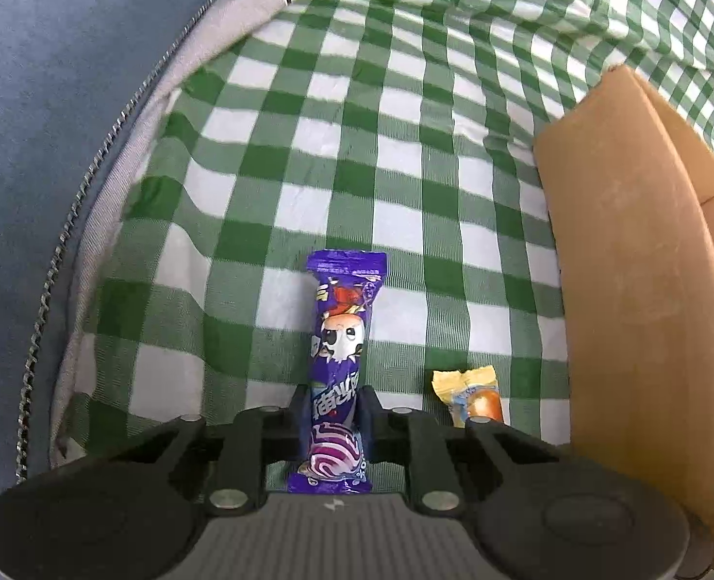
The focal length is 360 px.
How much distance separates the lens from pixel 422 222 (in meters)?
0.228

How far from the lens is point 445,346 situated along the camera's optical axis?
20.2 centimetres

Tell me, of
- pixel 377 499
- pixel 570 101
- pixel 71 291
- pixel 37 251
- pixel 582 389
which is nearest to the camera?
pixel 377 499

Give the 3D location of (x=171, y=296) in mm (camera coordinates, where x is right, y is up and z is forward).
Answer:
(-83, -2, 146)

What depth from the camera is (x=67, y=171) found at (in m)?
0.121

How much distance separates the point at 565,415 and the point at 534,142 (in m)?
0.239

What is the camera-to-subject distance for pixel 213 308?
171 millimetres

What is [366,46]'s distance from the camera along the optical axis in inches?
10.56

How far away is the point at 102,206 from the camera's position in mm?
158

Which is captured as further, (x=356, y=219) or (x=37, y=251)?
(x=356, y=219)

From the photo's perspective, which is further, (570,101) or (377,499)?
(570,101)

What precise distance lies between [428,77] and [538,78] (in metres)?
0.186

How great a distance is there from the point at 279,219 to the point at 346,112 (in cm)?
10.6

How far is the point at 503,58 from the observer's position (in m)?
0.334

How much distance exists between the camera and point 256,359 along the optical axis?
0.560 feet

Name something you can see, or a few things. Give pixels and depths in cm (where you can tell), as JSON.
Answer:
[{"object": "purple lollipop packet", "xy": [341, 337], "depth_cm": 14.9}, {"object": "green checked cloth", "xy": [297, 167], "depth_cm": 21.6}, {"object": "brown cardboard box", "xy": [637, 293], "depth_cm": 17.4}, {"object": "blue cushion", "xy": [30, 128]}]

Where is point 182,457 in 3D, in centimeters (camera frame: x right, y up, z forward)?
(-3.9, -3.8, 6.8)

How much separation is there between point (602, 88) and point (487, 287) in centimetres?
19.1
